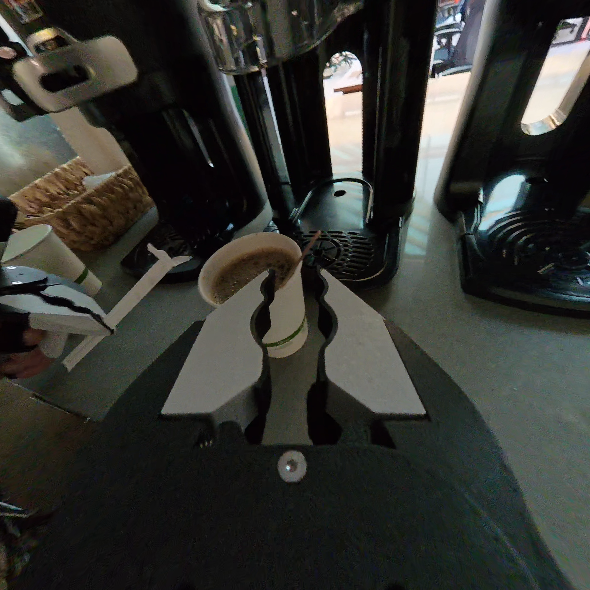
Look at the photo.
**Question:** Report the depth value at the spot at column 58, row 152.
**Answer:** ~696 mm

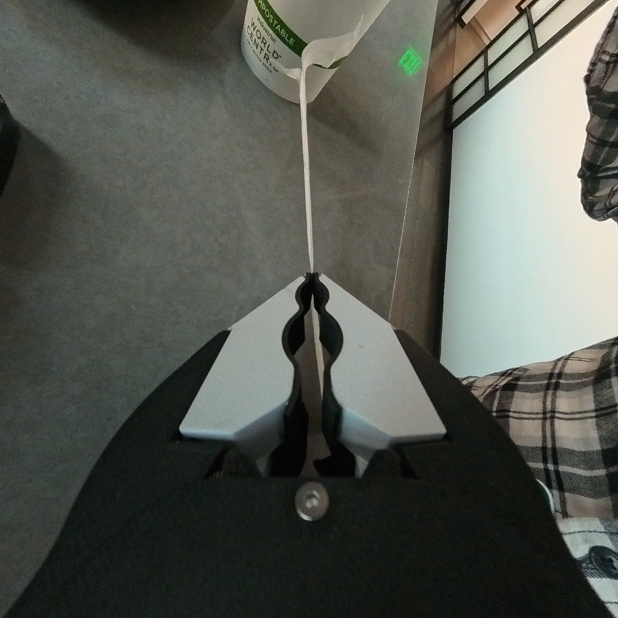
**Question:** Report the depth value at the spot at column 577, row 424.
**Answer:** ~164 mm

